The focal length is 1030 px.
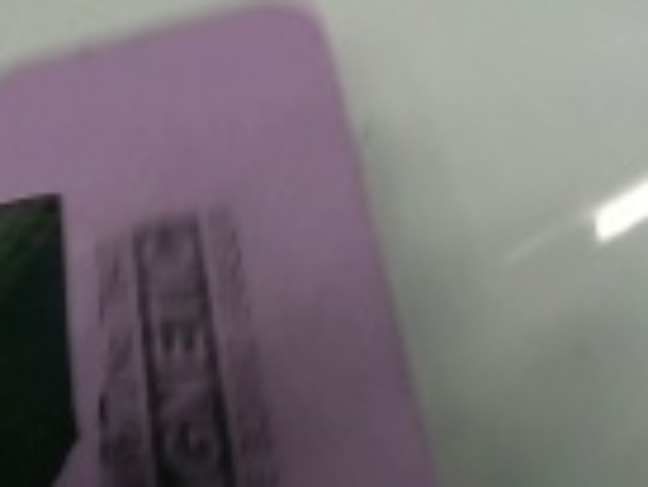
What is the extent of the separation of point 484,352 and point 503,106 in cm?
4.1

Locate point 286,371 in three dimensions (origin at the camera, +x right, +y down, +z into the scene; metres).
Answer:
(-0.004, 0.014, 0.115)

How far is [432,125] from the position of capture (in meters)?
0.16

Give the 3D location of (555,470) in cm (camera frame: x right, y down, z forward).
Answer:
(3.0, 2.9, 13.4)

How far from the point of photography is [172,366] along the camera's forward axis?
3.82 inches

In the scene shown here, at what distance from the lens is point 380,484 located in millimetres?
108

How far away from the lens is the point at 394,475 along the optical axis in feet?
0.35

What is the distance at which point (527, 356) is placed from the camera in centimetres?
14.1

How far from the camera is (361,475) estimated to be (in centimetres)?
10.8

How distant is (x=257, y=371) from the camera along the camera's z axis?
110mm

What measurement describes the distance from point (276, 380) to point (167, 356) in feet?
0.07

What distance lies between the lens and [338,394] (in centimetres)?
11.3

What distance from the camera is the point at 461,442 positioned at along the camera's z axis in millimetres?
137

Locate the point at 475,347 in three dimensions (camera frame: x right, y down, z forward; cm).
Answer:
(2.1, 1.4, 14.3)
